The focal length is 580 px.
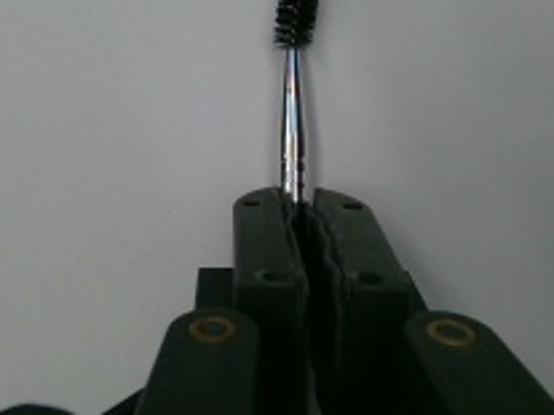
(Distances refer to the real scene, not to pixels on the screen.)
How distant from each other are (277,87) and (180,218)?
0.032m

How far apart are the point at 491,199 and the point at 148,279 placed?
67 mm

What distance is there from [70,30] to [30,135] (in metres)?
0.023

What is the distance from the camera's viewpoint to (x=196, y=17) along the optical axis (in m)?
0.117

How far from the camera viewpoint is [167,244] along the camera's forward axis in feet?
0.366

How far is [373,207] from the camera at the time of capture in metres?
0.111

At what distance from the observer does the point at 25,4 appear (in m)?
0.117

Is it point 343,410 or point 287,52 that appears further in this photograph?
point 287,52

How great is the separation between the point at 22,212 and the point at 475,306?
0.088 m

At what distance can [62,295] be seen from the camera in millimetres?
110

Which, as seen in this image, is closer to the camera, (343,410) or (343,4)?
(343,410)

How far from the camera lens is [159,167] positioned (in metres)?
0.113

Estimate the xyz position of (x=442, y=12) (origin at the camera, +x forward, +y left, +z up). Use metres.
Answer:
(0.117, -0.033, 0.039)

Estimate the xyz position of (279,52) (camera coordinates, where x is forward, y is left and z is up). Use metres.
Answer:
(0.115, 0.000, 0.031)

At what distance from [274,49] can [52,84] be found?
46 millimetres

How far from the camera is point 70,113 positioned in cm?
11.4

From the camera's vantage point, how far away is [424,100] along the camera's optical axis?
115mm

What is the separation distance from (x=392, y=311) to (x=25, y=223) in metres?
0.074

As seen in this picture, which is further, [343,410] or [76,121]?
[76,121]

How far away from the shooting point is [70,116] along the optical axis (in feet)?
0.375

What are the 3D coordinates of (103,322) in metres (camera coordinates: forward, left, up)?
(0.109, 0.033, -0.022)
